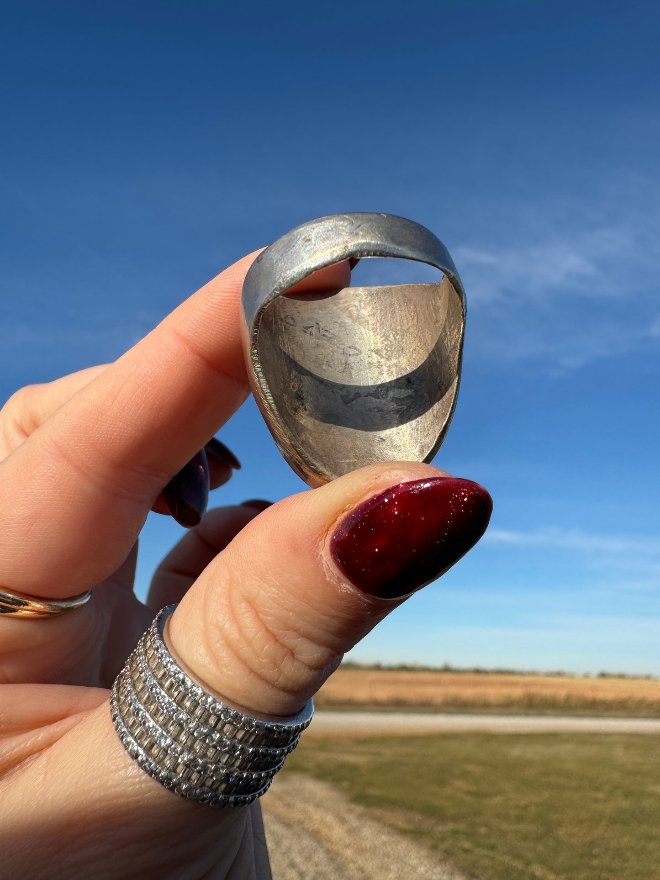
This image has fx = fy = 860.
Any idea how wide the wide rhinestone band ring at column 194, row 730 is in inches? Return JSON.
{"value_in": 0.4}

